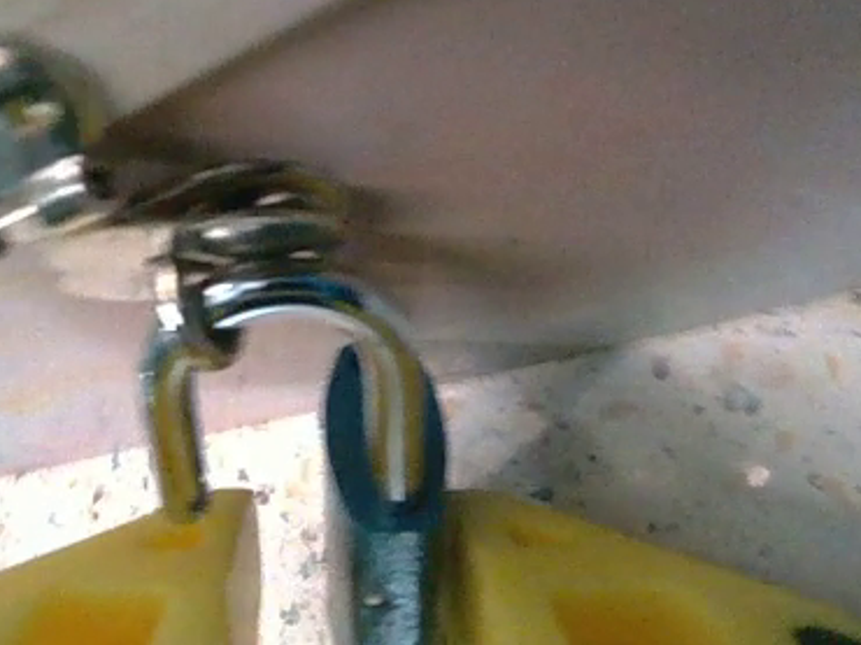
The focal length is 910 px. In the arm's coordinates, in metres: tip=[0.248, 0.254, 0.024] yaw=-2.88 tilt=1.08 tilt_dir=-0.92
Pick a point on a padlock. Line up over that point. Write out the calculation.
Padlock: at (387, 590)
Spot straight below the gripper: (352, 536)
Error right in the image ~ 0.011 m
Error up in the image ~ -0.006 m
Image right, in the arm's axes = (cos(yaw), sin(yaw)) = (cos(-2.88), sin(-2.88)) = (-0.966, -0.259)
Image up, in the arm's axes = (-sin(yaw), cos(yaw)) = (0.259, -0.966)
Move = error right * image right + error up * image up = 0.011 * (-0.966, -0.259) + (-0.006) * (0.259, -0.966) = (-0.012, 0.003) m
Goal = tip + move = (0.248, 0.254) + (-0.012, 0.003) = (0.236, 0.257) m
Length of the move = sqrt((-0.012)**2 + 0.003**2) = 0.012 m
Lined up already (within 0.02 m)? 0.012 < 0.02, so yes
